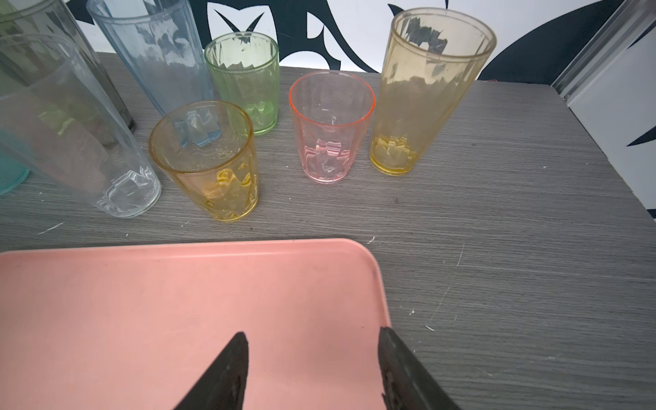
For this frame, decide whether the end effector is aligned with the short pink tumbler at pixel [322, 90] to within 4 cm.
nope
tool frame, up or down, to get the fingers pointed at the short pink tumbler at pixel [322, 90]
up
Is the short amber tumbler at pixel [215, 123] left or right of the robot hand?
left
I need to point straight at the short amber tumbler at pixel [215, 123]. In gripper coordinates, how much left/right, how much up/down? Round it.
left by 10 cm, up by 5 cm
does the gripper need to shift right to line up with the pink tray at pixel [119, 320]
nope
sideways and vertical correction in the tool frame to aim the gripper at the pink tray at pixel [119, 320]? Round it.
left by 17 cm, down by 9 cm
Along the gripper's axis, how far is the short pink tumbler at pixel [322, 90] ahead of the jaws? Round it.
22 cm
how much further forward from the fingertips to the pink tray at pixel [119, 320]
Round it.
8 cm
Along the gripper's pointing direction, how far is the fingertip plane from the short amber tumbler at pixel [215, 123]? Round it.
18 cm
